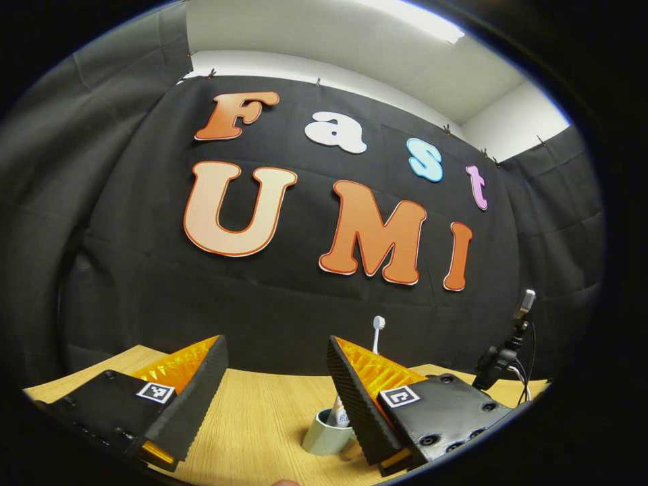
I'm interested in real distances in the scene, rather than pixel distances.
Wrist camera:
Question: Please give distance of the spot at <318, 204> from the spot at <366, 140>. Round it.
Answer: 42cm.

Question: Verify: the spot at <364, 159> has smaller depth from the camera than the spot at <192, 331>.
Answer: No.

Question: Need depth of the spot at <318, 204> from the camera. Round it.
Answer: 65cm.

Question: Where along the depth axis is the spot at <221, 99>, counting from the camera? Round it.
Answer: 66cm.

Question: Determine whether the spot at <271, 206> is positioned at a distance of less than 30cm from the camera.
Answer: No.

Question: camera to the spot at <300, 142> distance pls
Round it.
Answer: 70cm.

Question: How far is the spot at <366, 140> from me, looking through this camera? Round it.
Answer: 78cm.

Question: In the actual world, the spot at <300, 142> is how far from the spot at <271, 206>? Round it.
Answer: 32cm.

